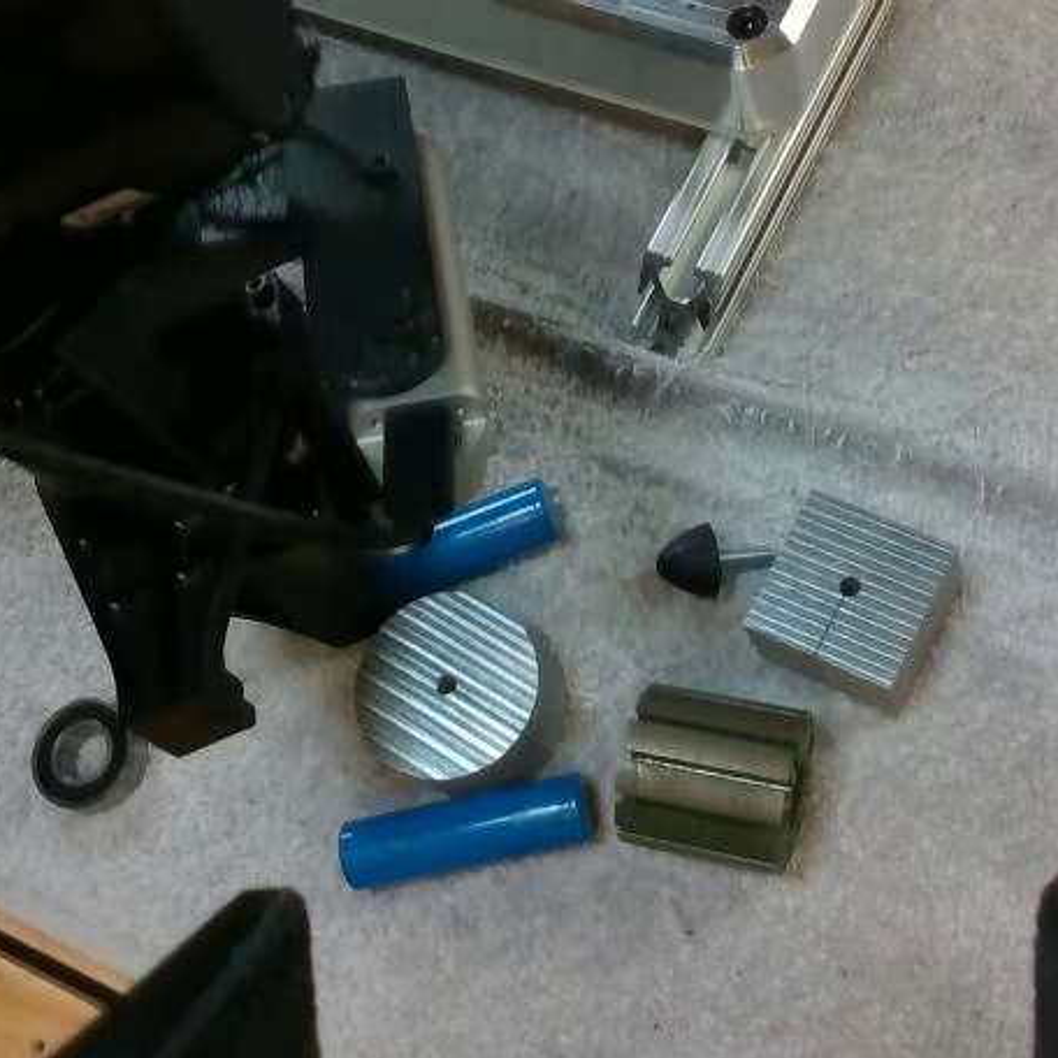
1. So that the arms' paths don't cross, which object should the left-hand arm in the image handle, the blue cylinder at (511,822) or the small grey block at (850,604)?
the blue cylinder
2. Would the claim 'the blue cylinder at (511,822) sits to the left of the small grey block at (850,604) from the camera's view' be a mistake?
no
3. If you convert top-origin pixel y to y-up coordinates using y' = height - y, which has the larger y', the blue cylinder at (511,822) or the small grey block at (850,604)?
the small grey block
